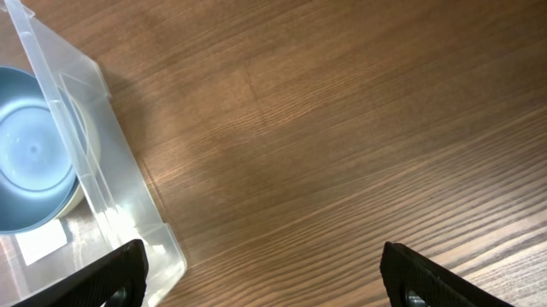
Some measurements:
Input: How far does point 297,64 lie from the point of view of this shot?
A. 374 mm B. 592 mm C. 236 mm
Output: A
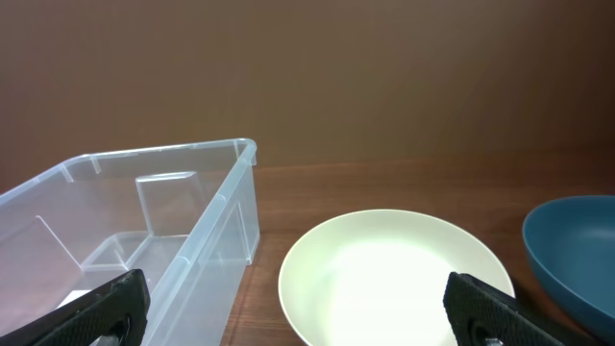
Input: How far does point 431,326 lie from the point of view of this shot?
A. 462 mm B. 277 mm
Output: B
